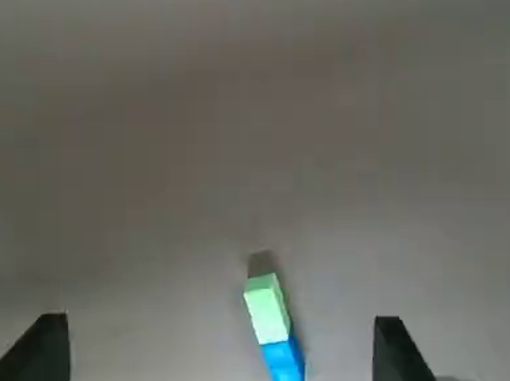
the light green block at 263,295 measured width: 0.9 inches.
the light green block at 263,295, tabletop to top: 0.8 inches.
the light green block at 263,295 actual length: 1.7 inches.
